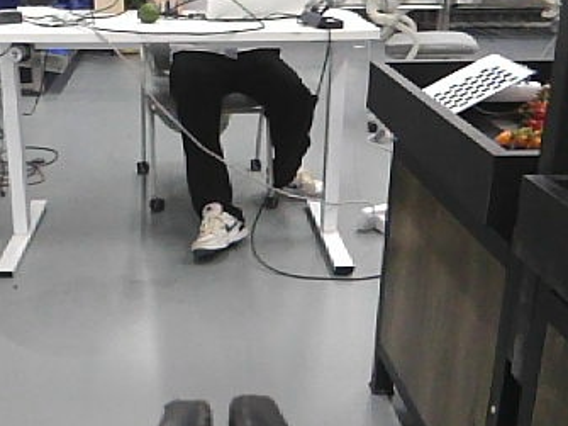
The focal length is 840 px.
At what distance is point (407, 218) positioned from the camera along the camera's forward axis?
1.755 metres

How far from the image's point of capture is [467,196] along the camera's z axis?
1271mm

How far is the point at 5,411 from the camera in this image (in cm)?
186.0

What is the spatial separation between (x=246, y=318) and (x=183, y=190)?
1216 mm

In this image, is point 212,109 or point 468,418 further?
point 212,109

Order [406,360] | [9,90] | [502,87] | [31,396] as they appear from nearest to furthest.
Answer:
[502,87] < [406,360] < [31,396] < [9,90]

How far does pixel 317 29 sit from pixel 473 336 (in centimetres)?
139.7

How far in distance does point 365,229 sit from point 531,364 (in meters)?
1.948

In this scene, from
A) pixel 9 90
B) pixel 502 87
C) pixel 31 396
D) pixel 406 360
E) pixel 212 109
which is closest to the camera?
pixel 502 87

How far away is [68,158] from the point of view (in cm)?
384.5

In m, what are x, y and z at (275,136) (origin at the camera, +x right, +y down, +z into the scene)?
(-0.034, -0.282, 3.128)

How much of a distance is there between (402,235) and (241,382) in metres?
0.565

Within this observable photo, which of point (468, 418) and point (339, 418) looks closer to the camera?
point (468, 418)

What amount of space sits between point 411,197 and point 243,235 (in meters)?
1.224

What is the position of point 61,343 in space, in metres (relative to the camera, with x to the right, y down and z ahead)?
(-0.588, 0.346, 2.173)

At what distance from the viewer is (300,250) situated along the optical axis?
2887 millimetres

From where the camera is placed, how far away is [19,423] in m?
1.820

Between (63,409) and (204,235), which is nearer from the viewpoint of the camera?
(63,409)

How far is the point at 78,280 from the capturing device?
2.564 metres

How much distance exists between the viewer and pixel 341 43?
2.581 m

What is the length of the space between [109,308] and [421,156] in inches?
48.09

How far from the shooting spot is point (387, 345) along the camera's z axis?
6.282 feet

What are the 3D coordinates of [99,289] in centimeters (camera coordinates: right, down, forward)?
(-56.1, 23.1, 250.3)
